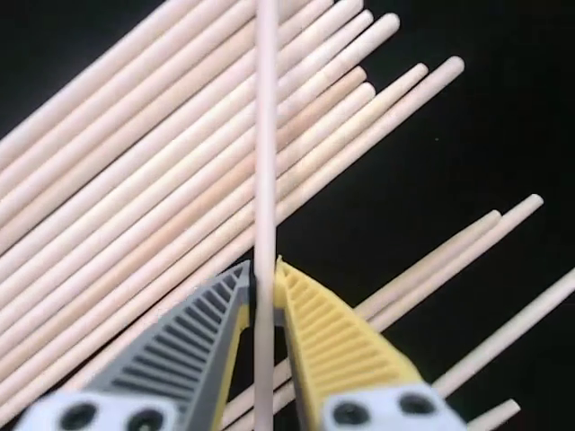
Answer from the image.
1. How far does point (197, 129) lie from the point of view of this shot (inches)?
Point (197, 129) sits about 4.7 in away.
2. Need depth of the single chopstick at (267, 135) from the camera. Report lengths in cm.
Roughly 11.8 cm.
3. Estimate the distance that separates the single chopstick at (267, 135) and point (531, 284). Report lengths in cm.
Best guess: 10.3 cm.
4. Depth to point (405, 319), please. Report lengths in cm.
13.7 cm, roughly.
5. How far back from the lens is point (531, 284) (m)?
0.139 m.
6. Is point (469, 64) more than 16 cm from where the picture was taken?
No
